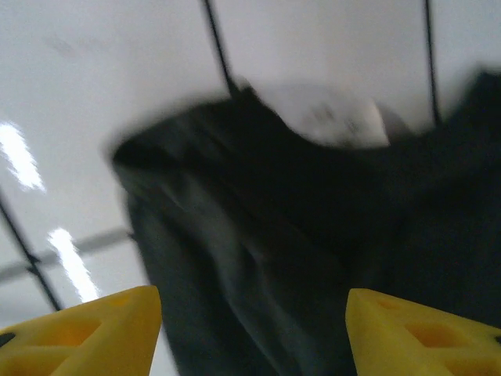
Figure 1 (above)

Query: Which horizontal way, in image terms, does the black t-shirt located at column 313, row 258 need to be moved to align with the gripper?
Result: left
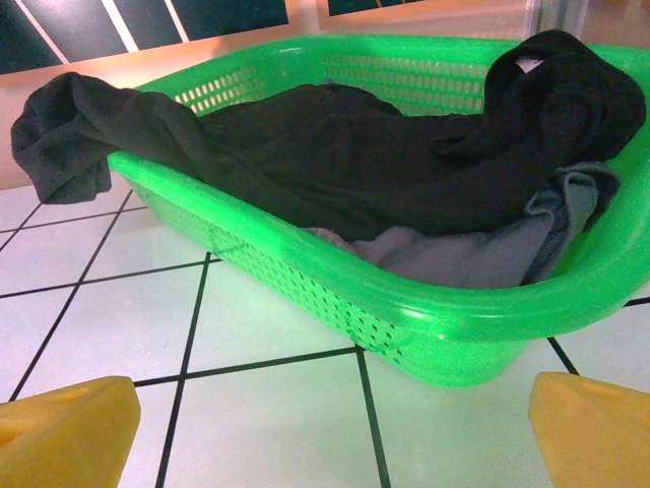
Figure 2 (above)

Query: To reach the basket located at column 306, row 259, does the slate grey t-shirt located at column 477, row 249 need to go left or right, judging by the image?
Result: left
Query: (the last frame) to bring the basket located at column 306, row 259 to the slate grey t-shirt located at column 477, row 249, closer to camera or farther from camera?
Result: farther
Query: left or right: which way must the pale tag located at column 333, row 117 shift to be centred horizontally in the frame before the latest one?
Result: left
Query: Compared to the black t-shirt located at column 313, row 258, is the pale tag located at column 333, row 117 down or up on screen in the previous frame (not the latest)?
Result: up
